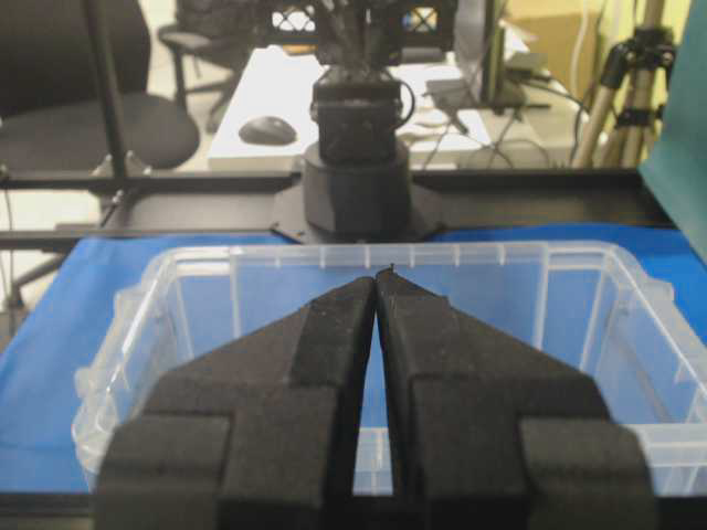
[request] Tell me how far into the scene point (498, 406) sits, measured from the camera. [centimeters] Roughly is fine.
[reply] 8 centimeters
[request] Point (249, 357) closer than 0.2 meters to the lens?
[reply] yes
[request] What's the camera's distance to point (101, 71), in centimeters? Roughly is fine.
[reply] 79 centimeters
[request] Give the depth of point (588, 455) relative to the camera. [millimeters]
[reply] 78 millimeters
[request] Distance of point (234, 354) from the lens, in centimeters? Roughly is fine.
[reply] 10 centimeters
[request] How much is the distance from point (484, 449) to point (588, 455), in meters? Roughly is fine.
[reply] 0.01 meters
